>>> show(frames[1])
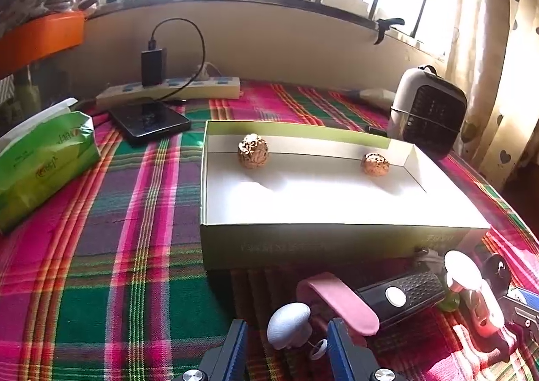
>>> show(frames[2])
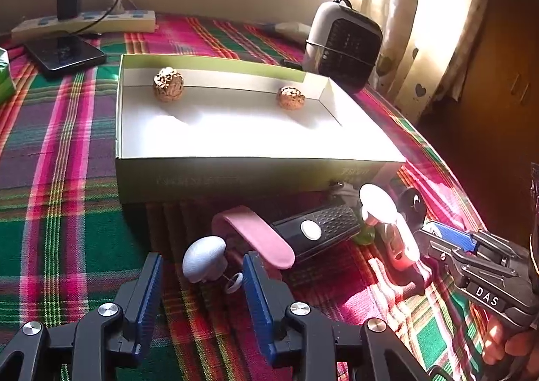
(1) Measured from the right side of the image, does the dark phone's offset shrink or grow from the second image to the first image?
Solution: shrink
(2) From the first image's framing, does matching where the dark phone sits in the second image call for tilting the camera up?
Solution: no
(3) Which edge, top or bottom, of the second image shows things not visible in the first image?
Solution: bottom
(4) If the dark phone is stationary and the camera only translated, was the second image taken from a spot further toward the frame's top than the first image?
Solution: no
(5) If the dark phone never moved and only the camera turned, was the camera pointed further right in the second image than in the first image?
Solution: yes
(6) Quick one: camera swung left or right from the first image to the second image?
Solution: right
